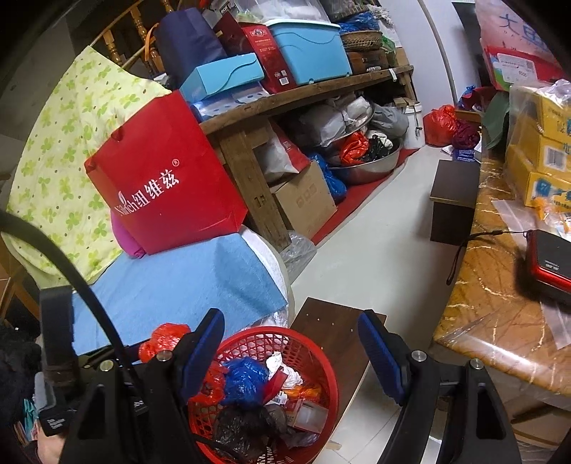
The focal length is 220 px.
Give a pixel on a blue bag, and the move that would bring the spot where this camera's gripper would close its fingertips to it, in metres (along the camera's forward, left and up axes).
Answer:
[246, 375], offset (0.176, 0.068, -0.158)

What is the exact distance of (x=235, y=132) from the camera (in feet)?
1.955

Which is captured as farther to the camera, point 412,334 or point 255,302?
point 412,334

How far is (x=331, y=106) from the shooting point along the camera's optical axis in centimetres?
92.0

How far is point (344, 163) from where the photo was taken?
1119mm

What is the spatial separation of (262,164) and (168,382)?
0.814m

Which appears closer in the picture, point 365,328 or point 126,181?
point 365,328

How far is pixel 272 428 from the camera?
0.242 m

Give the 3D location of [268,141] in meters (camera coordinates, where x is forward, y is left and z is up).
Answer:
(0.738, 0.074, 0.412)

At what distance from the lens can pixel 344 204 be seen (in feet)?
3.725

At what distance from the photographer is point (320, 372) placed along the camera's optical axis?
0.283 m

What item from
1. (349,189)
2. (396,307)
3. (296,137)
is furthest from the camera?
(349,189)

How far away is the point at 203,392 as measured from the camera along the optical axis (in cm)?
16.9

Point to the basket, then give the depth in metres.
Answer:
(314,353), 0.272 metres

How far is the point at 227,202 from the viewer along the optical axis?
1.439 ft

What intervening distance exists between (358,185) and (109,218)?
1450mm

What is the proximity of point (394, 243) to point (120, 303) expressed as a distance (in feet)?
3.148

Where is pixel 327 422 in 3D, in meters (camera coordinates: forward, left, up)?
(0.195, -0.045, -0.197)

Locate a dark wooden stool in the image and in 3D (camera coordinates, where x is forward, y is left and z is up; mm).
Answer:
(335, 321), at (444, -100, -147)

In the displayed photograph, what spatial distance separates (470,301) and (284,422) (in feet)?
0.951

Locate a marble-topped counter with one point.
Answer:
(493, 293)
